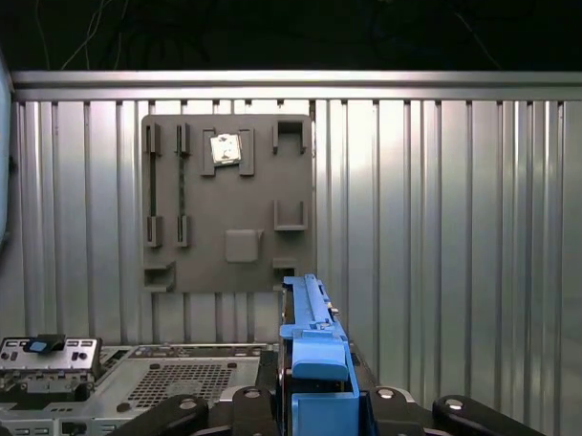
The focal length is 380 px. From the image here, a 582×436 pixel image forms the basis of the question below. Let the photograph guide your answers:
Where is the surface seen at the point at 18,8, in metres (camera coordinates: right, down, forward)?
(-0.929, -0.716, 1.275)

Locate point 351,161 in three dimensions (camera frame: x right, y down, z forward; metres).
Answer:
(0.076, -0.072, 0.477)

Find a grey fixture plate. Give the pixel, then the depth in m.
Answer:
[226,206], 0.460 m

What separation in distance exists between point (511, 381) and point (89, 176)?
60.1 centimetres

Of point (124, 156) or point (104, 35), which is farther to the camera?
point (104, 35)

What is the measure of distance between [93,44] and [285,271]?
125.8 centimetres

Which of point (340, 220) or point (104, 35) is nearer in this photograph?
point (340, 220)

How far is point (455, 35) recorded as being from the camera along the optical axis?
1309 millimetres

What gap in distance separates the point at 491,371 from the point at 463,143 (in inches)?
11.68

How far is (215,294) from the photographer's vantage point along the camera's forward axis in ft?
1.546

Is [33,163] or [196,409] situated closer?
[196,409]

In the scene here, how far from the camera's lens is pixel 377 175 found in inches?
18.82

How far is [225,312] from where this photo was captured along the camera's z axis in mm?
471

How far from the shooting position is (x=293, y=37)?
129.2 centimetres

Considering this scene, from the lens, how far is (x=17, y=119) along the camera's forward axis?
45.9 cm

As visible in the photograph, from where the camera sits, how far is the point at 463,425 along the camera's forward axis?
0.102 m

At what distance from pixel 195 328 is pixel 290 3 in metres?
1.200

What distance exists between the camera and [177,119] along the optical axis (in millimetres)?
457
